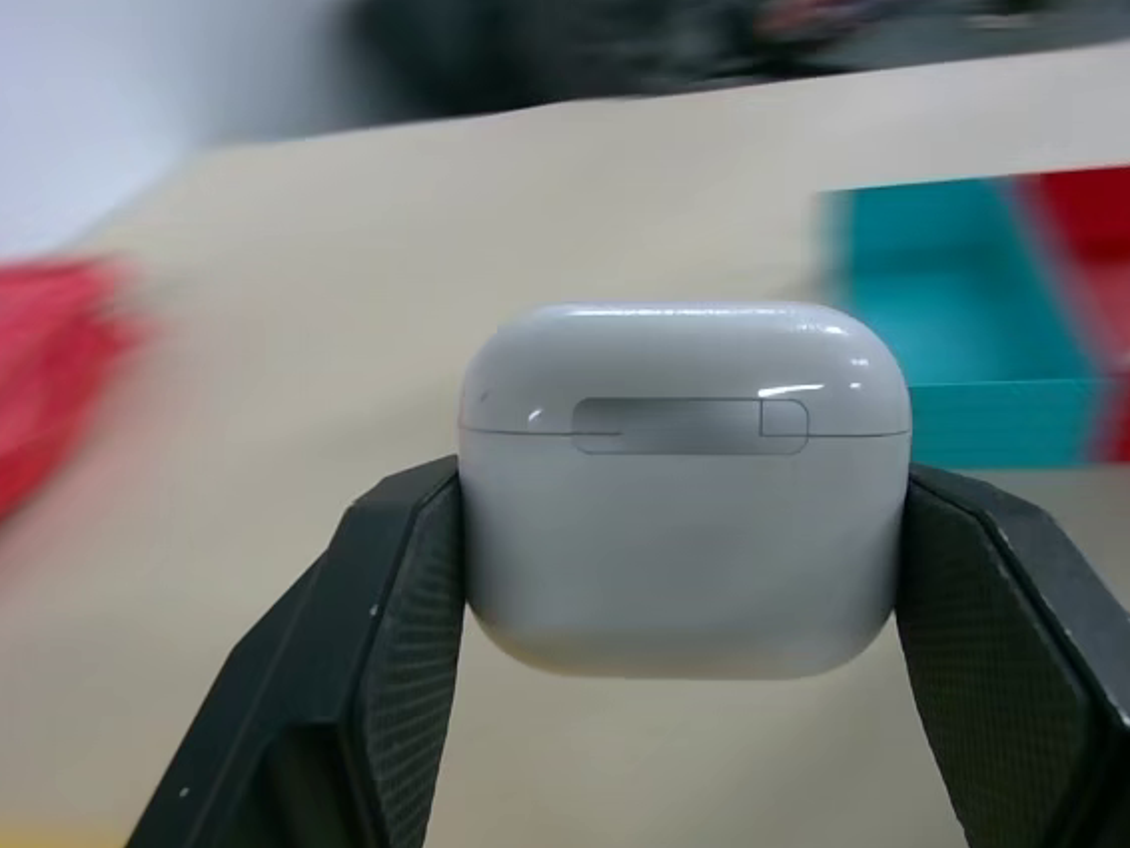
To grasp the white case at (685, 487), the gripper must open about 0.050 meters.
The camera sees the white case at (685, 487) at a depth of 0.087 meters.
